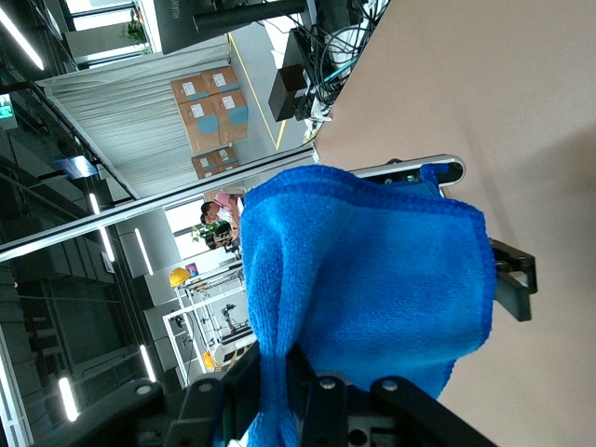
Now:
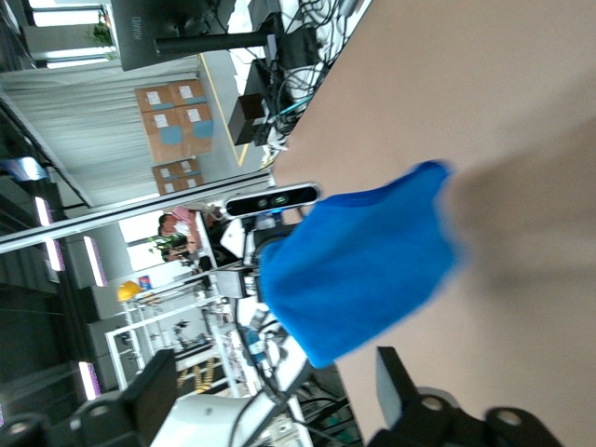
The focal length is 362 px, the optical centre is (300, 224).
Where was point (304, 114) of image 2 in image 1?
[348, 79]
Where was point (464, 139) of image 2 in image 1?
[542, 76]
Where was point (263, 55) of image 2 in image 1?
[301, 23]
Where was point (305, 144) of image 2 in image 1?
[351, 112]
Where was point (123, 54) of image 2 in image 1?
[163, 36]
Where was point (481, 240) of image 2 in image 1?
[565, 190]
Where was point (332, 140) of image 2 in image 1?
[382, 102]
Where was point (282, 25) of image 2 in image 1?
out of view
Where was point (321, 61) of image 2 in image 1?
[367, 18]
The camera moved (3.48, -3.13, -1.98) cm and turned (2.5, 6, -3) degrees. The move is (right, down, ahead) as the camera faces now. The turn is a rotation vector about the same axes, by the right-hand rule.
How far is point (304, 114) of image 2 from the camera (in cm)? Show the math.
Match in image 1: (348, 79)
Lens distortion: small
Without the rotation = (348, 79) rotated by (-2.5, -6, 3) degrees = (316, 100)
Shift in y = 100 - 114 = -14 px
Pixels from centre = 100 - 224 = -124 px
Depth = (focal length · move down - pixels from centre · move ahead) / shift = (362 · (-3.13) - (-124) · (-1.98)) / (-14) = (-1133.06 - 245.52) / (-14) = -1378.58 / (-14) = 98.5 cm
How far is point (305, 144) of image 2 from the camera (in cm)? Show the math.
Match in image 1: (351, 112)
Lens distortion: small
Without the rotation = (351, 112) rotated by (-2.5, -6, 3) degrees = (318, 132)
Shift in x = 318 - 305 = 13 px
Pixels from centre = 318 - 300 = 18 px
Depth = (focal length · move right - pixels from centre · move ahead) / shift = (362 · 3.48 - 18 · (-1.98)) / 13 = (1259.76 - (-35.64)) / 13 = 1295.4 / 13 = 99.6 cm
